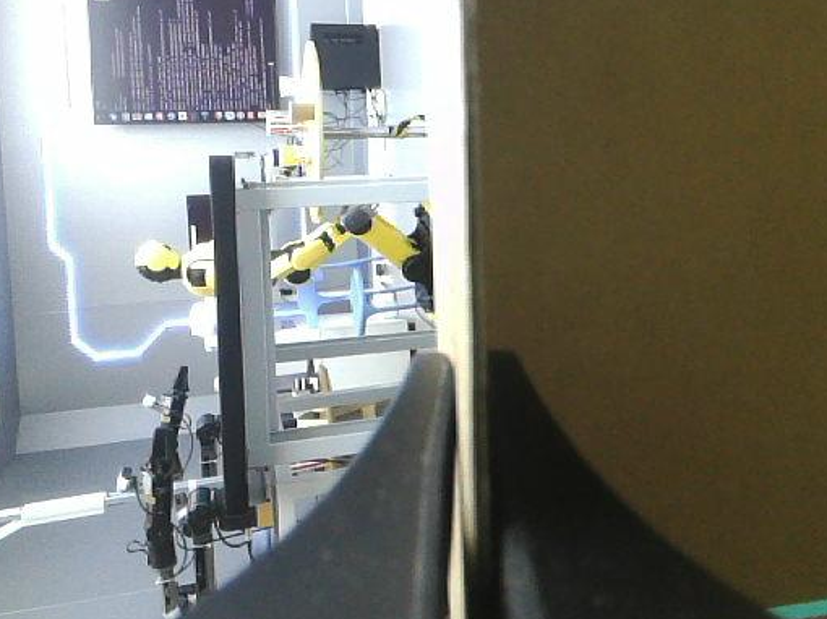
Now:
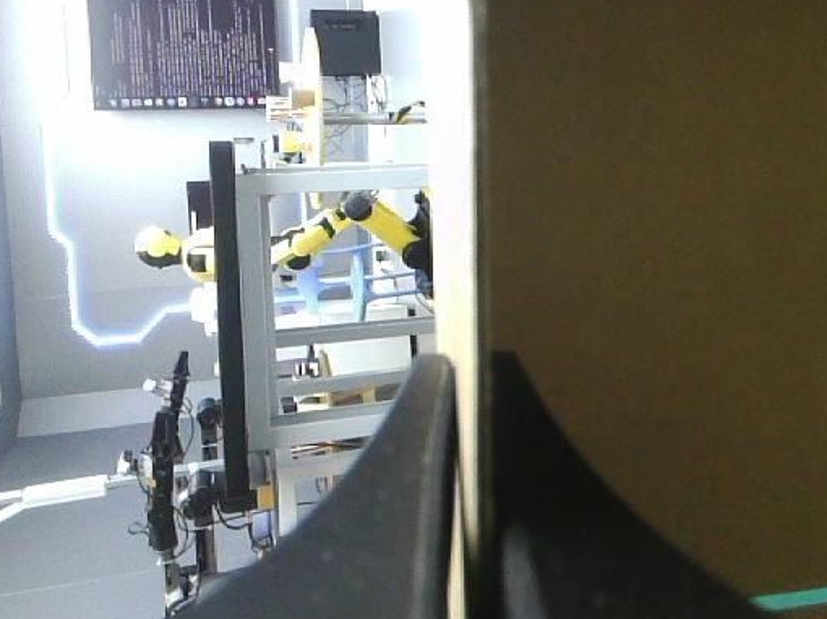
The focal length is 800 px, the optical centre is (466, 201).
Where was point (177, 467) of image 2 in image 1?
[176, 484]
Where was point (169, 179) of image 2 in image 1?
[169, 192]
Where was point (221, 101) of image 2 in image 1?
[221, 115]
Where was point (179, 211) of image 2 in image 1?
[178, 225]
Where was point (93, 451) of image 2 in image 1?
[92, 468]
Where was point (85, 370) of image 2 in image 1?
[84, 385]
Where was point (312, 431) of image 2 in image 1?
[312, 447]
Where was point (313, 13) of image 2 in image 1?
[313, 27]
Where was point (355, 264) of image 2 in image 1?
[355, 278]
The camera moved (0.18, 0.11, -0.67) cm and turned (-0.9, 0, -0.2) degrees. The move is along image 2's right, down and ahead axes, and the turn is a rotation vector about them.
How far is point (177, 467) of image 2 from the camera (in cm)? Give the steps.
Same point in image 1: (176, 484)
Lens distortion: small
With the camera's turn undone = (176, 484) rotated by (0.9, 0, 0.2) degrees = (177, 469)
Shift in y = 469 - 467 = 2 px, too small to triangulate
Depth ≈ 172.0 cm
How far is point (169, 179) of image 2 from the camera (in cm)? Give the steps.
Same point in image 1: (169, 192)
Lens distortion: small
With the camera's turn undone = (169, 192) rotated by (0.9, 0, 0.2) degrees = (169, 178)
Shift in y = 178 - 179 = -1 px, too small to triangulate
Depth ≈ 509.9 cm
